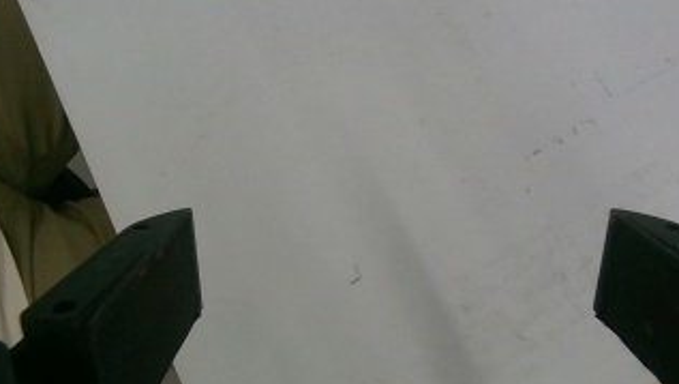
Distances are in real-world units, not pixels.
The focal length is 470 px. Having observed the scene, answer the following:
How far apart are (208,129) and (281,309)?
101 mm

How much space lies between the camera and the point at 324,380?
22.2 centimetres

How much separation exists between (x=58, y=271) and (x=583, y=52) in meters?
0.388

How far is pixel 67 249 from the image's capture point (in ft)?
1.237

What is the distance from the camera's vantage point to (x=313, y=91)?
24.3 centimetres

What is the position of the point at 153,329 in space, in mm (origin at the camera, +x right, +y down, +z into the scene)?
(-31, 23, 78)

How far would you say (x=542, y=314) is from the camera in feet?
0.703

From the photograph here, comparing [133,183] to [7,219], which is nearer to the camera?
[133,183]

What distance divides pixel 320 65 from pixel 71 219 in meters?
0.286

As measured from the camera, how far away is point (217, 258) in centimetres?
23.7

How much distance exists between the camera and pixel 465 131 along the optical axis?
231 mm

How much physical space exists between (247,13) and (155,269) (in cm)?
20.7

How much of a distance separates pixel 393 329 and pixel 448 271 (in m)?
0.039

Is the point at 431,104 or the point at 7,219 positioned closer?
the point at 431,104

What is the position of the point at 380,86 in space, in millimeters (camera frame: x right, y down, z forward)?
(21, -54, 239)

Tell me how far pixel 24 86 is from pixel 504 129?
0.421 metres

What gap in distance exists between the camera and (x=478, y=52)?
9.27 inches

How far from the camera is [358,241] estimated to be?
0.753 ft

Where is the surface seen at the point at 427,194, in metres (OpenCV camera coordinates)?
(0.044, 0.001, 0.229)

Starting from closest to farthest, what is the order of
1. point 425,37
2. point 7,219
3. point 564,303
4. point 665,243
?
point 665,243 → point 564,303 → point 425,37 → point 7,219

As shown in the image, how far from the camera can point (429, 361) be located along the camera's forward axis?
0.713 feet

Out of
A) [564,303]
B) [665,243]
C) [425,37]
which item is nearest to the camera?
[665,243]

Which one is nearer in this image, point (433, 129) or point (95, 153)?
point (433, 129)
